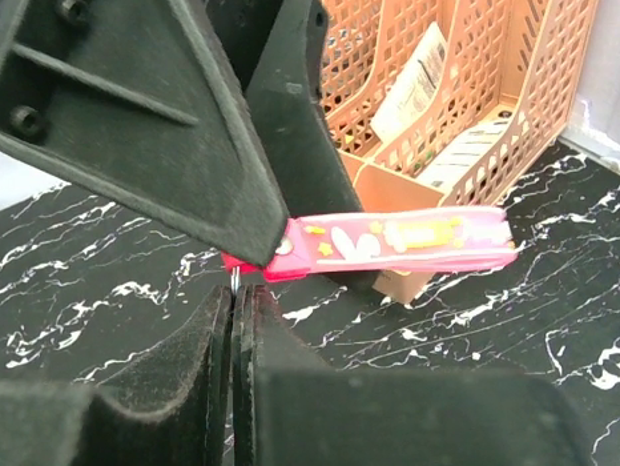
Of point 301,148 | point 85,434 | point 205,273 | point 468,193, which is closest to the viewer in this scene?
point 85,434

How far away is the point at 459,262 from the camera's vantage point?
138 mm

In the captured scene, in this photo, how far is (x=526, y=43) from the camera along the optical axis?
591 mm

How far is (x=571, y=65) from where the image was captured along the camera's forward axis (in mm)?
554

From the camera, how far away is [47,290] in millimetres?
554

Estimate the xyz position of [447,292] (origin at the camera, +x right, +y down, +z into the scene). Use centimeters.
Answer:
(12.3, 5.3, 48.4)

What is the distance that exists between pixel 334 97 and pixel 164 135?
570 mm

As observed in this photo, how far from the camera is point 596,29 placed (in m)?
0.547

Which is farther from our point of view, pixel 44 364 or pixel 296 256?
pixel 44 364

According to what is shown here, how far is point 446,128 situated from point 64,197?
48.7 centimetres

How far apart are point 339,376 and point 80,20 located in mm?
127

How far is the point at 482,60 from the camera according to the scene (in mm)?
578

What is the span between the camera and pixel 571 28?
50.4cm

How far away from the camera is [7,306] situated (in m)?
0.547

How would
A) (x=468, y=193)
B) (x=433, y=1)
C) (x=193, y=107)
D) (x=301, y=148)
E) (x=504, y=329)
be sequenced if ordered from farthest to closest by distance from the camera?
(x=433, y=1)
(x=468, y=193)
(x=504, y=329)
(x=301, y=148)
(x=193, y=107)

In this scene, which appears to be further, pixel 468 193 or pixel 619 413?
pixel 468 193

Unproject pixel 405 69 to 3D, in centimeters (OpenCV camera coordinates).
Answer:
(10.4, -18.0, 58.8)

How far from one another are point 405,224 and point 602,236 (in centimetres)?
44.2

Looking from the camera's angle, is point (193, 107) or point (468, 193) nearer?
point (193, 107)

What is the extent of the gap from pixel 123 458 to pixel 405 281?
1.401 feet

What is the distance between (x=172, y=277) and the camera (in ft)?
1.780

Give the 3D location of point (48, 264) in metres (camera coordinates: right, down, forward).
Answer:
(-0.305, 0.037, 0.585)

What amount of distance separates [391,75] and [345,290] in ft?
0.853
